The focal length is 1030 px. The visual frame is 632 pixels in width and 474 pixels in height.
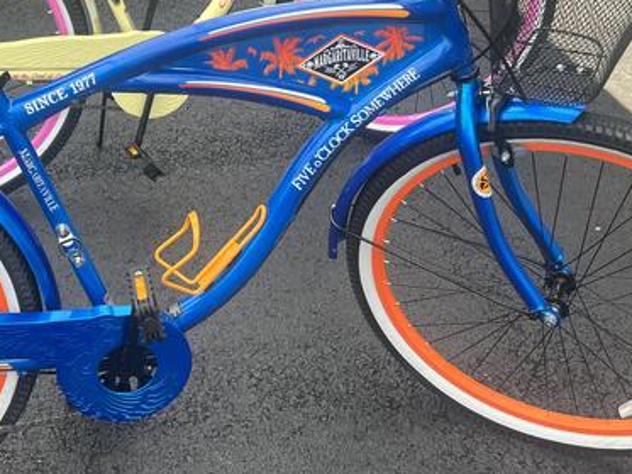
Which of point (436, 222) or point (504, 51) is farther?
point (436, 222)

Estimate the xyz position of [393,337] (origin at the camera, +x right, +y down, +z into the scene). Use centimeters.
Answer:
(18, 24, 252)

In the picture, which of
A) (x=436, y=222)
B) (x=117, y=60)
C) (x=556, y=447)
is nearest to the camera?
(x=117, y=60)

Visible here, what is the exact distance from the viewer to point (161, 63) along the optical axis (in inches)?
74.4

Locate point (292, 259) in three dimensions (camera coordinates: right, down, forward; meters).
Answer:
(-0.07, 0.07, 3.00)

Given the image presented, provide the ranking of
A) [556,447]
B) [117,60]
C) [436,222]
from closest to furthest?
[117,60] < [556,447] < [436,222]

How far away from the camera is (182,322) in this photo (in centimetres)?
215

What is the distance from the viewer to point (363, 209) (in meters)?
2.26

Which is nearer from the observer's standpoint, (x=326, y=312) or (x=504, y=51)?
(x=504, y=51)

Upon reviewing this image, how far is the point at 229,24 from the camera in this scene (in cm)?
189

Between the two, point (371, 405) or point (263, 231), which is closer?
point (263, 231)

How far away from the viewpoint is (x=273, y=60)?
1.98m

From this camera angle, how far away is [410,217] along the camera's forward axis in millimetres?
3167

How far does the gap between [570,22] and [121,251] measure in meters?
1.48

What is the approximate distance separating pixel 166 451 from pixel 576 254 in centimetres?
139

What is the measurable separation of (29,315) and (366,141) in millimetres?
1781

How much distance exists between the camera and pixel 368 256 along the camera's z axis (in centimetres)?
238

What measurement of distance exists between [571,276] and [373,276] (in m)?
0.43

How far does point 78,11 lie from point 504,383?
154 cm

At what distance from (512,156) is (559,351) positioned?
0.84 m

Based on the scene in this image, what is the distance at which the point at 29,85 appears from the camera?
2813 mm

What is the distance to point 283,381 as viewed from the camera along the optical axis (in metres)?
2.61

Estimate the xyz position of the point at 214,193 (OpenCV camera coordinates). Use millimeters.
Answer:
(-318, -135, 3208)
